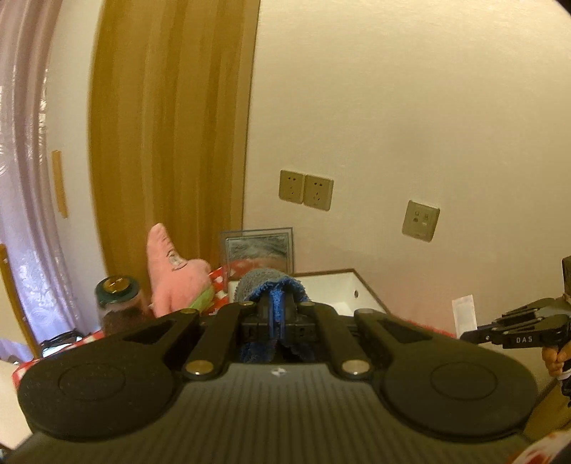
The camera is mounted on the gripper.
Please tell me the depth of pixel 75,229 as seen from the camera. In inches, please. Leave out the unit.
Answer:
25.5
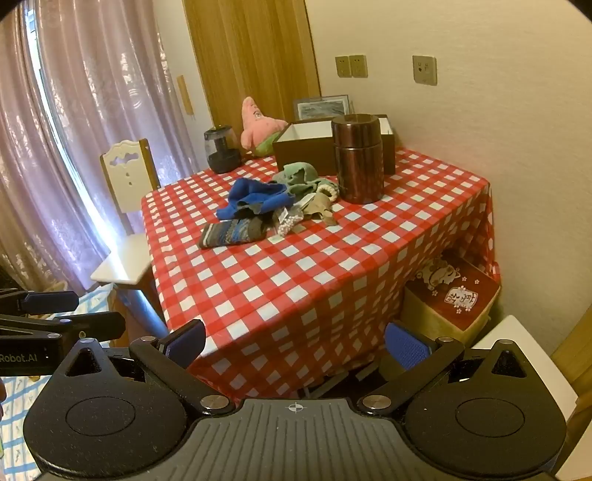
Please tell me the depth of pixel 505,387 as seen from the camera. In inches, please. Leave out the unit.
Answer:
2.0
